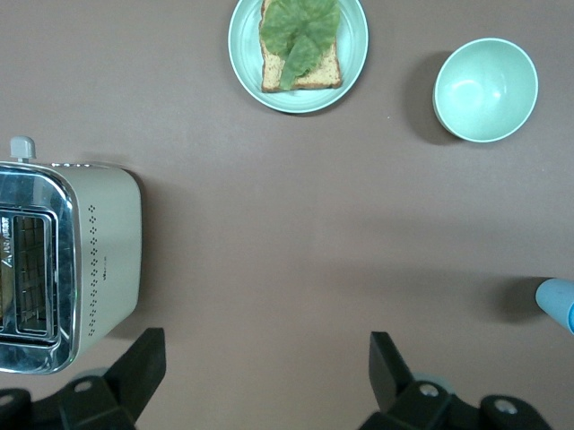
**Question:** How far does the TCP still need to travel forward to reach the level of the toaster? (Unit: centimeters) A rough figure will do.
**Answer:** 23

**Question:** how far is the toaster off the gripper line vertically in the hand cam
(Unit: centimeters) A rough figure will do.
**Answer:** up 5

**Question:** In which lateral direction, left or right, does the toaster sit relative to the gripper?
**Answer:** left

